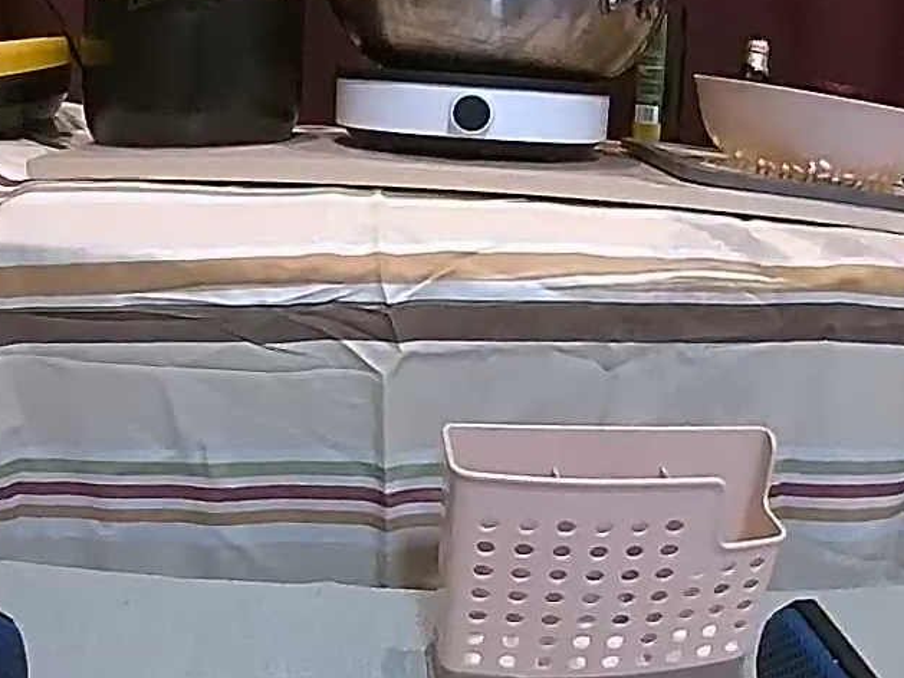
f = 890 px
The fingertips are 25.1 cm off the table.
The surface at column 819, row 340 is 15.2 cm above the table.
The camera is 32.8 cm above the table.
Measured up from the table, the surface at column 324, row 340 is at 13.3 cm.
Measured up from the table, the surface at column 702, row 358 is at 13.3 cm.
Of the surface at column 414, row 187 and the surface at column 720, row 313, the surface at column 414, row 187 is higher.
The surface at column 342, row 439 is 5.8 cm above the table.
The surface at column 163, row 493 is 0.0 cm above the table.
